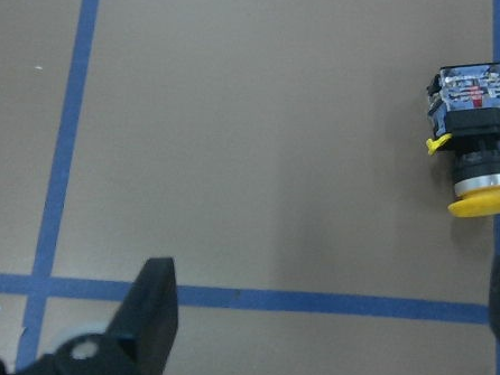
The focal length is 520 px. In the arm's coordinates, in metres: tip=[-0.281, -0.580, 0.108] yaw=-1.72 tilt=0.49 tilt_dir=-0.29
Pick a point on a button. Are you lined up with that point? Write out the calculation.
Button: at (471, 142)
Where the gripper would land: (306, 283)
Gap right in the image ≈ 0.084 m
Gap up in the image ≈ 0.068 m
Image right, in the arm's axes = (cos(yaw), sin(yaw)) = (cos(-1.72), sin(-1.72)) = (-0.149, -0.989)
Image up, in the arm's axes = (-sin(yaw), cos(yaw)) = (0.989, -0.149)
Move = gap right × image right + gap up × image up = 0.084 × (-0.149, -0.989) + 0.068 × (0.989, -0.149) = (0.055, -0.093) m
New position = tip + move = (-0.281, -0.580) + (0.055, -0.093) = (-0.226, -0.673) m
Distance to move = √(0.055² + (-0.093)²) = 0.108 m
Lined up (within 0.02 m)? 0.108 ≥ 0.02, so no
